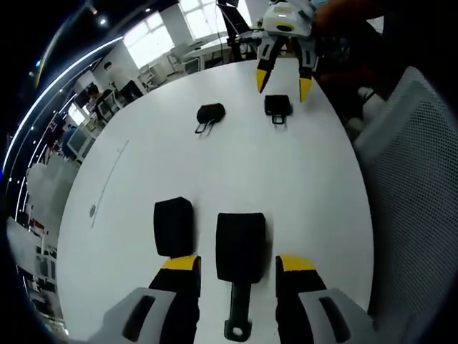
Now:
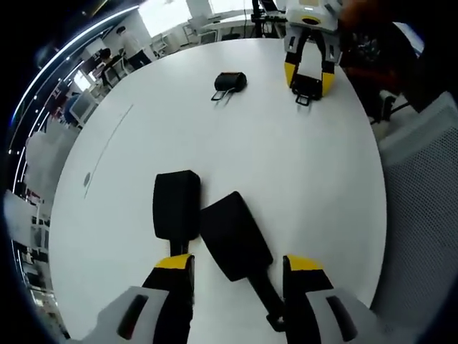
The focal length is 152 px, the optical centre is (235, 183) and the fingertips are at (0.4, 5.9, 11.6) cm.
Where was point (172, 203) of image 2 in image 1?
[170, 226]
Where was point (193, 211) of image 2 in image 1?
[188, 231]
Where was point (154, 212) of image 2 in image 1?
[156, 234]
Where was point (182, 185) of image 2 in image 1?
[177, 210]
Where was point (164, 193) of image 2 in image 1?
[162, 217]
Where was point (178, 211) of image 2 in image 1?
[175, 232]
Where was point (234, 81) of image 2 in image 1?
[213, 112]
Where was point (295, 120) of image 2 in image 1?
[274, 139]
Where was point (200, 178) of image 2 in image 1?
[191, 203]
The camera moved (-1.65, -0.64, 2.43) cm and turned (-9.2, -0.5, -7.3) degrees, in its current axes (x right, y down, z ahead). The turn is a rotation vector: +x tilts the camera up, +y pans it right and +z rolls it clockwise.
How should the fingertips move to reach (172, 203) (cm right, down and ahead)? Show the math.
Match in image 1: (170, 226)
Lens distortion: too large to triangulate
Depth by eye ≈ 14.4 cm
Right of the camera ≈ -6.4 cm
Down from the camera ≈ 2.1 cm
Offset = (right, down, depth) - fingertips = (-6.4, 2.1, 14.4) - (0.4, 5.9, 11.6) = (-6.8, -3.8, 2.8) cm
Would the fingertips close on that exact spot? no
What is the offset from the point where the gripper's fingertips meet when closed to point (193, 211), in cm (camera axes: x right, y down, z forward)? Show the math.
Match in image 1: (188, 231)
Lens distortion: too large to triangulate
Depth by eye ≈ 15.5 cm
Right of the camera ≈ -4.5 cm
Down from the camera ≈ 3.0 cm
Offset = (right, down, depth) - fingertips = (-4.5, 3.0, 15.5) - (0.4, 5.9, 11.6) = (-4.9, -2.9, 3.9) cm
Would the fingertips close on that exact spot? no
